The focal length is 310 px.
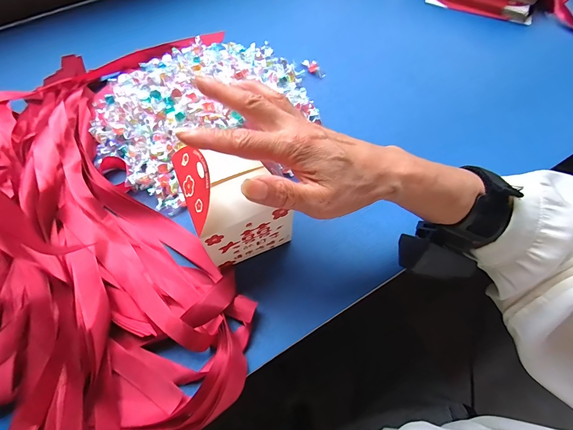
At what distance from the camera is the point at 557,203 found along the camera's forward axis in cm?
25.0

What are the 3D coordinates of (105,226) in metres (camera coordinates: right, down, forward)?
(-0.182, 0.012, 0.315)

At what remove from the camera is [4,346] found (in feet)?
0.849

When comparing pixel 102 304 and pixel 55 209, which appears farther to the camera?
pixel 55 209

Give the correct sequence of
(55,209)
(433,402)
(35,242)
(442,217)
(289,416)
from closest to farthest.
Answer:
1. (35,242)
2. (442,217)
3. (55,209)
4. (433,402)
5. (289,416)

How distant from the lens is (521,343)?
0.964 ft

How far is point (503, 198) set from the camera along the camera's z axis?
0.240 meters

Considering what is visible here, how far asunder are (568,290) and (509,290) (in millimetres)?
41

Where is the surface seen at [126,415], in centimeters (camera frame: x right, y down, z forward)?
(-12.7, 16.0, 24.9)

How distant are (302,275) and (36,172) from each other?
288mm

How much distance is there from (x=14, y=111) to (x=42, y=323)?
0.268 metres

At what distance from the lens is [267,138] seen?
20.7 centimetres

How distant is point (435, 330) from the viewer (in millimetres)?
617

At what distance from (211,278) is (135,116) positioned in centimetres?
21.9

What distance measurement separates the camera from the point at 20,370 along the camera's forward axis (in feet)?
0.841

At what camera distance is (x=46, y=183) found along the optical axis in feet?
1.042

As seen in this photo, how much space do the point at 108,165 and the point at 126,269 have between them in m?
0.133

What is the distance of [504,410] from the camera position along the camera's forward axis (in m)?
0.570

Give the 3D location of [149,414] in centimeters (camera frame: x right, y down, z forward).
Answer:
(-10.8, 15.7, 24.7)

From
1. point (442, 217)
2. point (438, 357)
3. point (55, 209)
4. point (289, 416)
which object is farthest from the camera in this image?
point (438, 357)

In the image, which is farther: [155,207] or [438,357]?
[438,357]

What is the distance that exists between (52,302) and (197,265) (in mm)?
128

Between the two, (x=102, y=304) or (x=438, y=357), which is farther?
(x=438, y=357)
